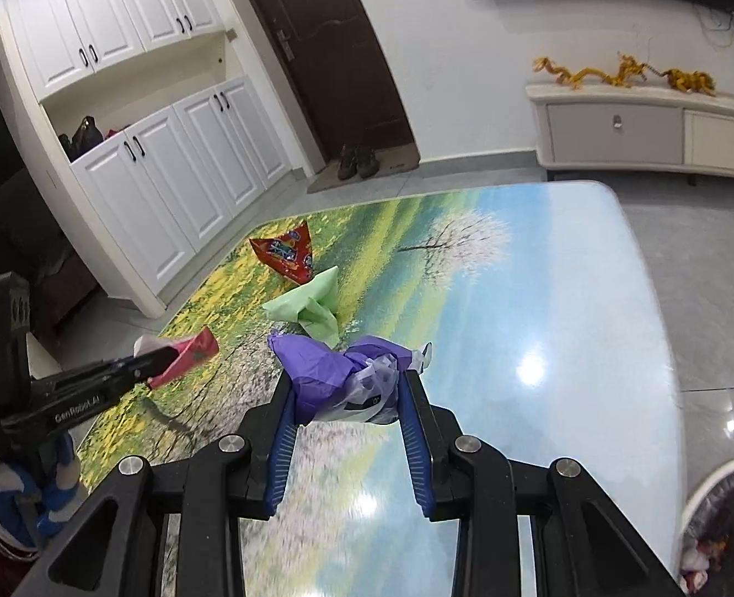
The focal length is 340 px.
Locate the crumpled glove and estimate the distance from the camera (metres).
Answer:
[323,374], 0.109 metres

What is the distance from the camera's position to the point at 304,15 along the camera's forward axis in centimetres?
170.4

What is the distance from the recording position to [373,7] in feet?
3.65

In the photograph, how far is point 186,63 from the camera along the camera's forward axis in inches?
68.13

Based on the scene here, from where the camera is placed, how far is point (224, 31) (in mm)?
1710

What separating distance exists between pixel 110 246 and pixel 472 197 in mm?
1654

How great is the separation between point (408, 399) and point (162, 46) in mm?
2318

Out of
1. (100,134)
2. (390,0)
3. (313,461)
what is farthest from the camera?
(100,134)

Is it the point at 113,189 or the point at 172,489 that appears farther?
the point at 113,189

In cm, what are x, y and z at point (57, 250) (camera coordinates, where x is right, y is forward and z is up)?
(-284.8, 214.5, 43.3)

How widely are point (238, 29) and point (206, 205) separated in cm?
133.5

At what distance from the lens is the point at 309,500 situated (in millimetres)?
192

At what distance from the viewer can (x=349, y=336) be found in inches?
11.77

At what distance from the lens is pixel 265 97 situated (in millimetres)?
2059

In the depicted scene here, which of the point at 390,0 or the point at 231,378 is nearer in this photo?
the point at 231,378

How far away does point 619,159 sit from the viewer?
3.066 ft

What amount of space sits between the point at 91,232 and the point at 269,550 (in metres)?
1.72

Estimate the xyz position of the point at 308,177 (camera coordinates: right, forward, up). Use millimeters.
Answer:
(-437, 2440, 916)
